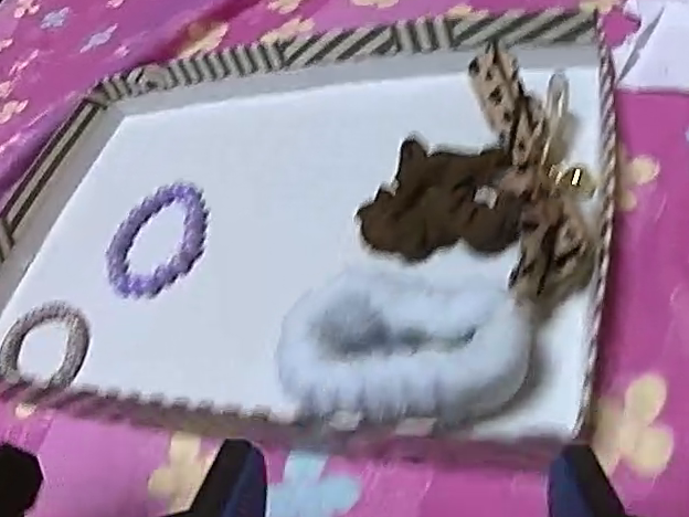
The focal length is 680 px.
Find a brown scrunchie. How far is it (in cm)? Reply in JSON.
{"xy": [445, 199], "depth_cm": 26.8}
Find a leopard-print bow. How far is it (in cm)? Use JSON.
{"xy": [555, 259], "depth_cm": 23.2}
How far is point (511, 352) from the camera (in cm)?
20.0
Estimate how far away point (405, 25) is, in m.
0.344
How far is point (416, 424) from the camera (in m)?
0.198
